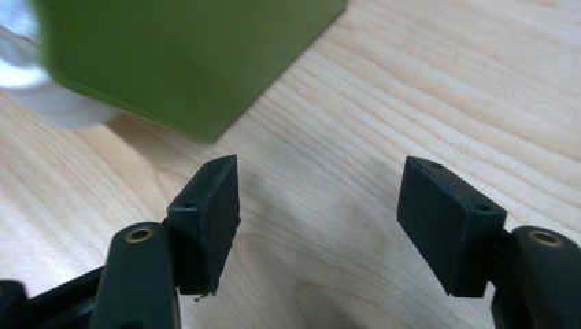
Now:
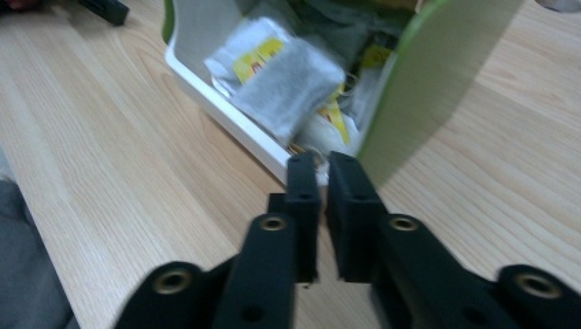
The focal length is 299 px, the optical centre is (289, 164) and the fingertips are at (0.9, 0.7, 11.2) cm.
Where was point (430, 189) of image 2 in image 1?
[316, 103]
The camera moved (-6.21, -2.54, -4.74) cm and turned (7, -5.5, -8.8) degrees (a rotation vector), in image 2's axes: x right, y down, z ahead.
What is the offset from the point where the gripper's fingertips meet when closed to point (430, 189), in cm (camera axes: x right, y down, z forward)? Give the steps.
In image 1: (316, 103)
Lens distortion: small
Without the rotation = (316, 103) rotated by (-7, 5.5, 8.8) degrees = (351, 147)
Parallax in x = 351 - 430 = -79 px
Pixels from centre = 351 - 289 = 62 px
Depth = (focal length * move right - pixels from centre * move ahead) / parallax = (299 * (-6.21) - 62 * (-4.74)) / (-79) = (-1856.79 - (-293.88)) / (-79) = -1562.91 / (-79) = 19.8 cm
Right of the camera = (x - centre x) * depth / focal length = (430 - 289) * 19.8 / 299 = 9.3 cm
Down from the camera = (y - centre y) * depth / focal length = (189 - 164) * 19.8 / 299 = 1.7 cm
Offset = (right, down, depth) - fingertips = (9.3, 1.7, 19.8) - (0.9, 0.7, 11.2) = (8.4, 1.0, 8.6) cm
Between the fingers? no
